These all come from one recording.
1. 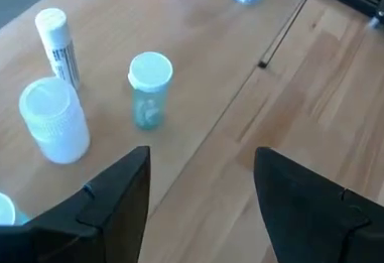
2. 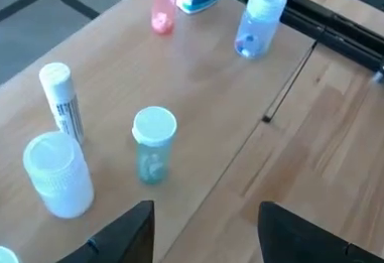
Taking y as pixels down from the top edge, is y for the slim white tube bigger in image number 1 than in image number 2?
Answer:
No.
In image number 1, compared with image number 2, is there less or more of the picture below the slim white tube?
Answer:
More.
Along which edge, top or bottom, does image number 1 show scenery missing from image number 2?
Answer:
Bottom.
